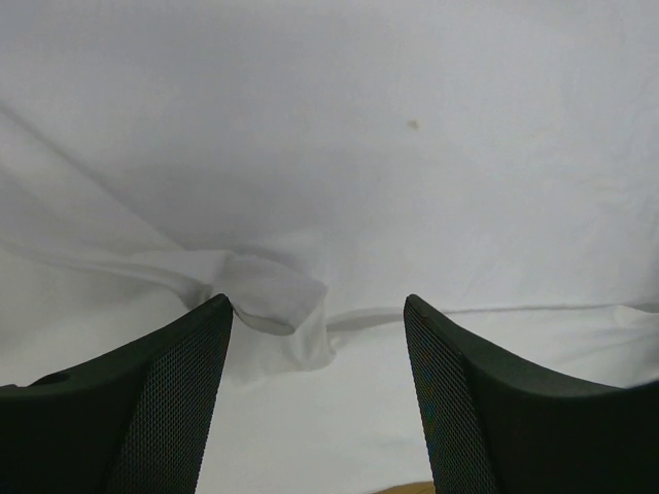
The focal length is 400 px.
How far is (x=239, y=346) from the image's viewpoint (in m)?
0.18

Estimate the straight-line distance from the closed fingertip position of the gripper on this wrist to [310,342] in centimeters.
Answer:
5.8

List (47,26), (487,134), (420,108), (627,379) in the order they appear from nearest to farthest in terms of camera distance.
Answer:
(47,26) → (420,108) → (487,134) → (627,379)

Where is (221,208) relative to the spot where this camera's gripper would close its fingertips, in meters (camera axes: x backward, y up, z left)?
(-0.010, 0.036, 0.037)

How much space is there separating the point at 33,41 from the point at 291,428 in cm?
19.8

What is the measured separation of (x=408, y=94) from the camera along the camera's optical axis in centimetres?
17.5

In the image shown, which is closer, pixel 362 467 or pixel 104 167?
pixel 104 167

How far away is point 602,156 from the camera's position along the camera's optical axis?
24.6 cm

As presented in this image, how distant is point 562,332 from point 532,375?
25.9 centimetres

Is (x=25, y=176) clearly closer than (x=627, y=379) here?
Yes

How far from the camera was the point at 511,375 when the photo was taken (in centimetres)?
7.6

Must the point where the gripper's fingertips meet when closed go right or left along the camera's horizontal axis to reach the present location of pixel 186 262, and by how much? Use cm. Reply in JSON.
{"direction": "left", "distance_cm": 5.2}

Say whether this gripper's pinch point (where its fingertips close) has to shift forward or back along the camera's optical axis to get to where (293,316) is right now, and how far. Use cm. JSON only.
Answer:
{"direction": "forward", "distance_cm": 3.7}

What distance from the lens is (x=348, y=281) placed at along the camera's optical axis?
198 mm

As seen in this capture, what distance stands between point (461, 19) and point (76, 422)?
0.639 feet

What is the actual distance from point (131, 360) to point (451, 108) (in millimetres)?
168

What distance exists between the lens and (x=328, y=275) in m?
0.19

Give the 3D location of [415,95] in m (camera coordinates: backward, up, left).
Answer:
(-0.177, 0.069, -0.037)

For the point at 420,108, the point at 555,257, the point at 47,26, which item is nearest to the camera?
the point at 47,26

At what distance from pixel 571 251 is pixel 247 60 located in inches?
9.31

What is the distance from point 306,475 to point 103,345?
14.4cm

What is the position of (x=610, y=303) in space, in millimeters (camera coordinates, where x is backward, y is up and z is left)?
(-312, -40, -218)

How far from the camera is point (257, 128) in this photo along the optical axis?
15.4cm

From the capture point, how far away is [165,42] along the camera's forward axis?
0.432ft

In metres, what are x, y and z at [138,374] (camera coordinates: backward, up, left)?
(-0.080, -0.024, 0.039)

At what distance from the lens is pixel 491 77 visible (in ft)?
0.63
